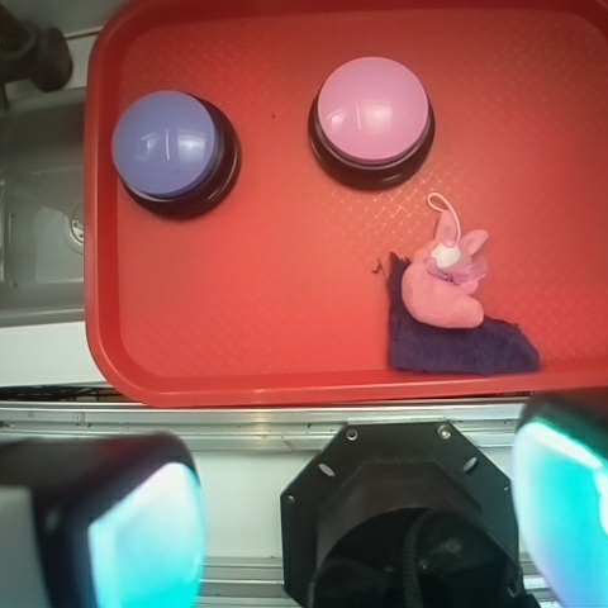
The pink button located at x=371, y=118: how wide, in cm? 7.4 centimeters
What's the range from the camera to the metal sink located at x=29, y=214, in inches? 11.4 inches
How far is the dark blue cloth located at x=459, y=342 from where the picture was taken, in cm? 27.4 centimeters
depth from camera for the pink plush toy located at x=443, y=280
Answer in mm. 261 millimeters
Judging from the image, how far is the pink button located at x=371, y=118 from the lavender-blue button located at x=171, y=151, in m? 0.130 meters
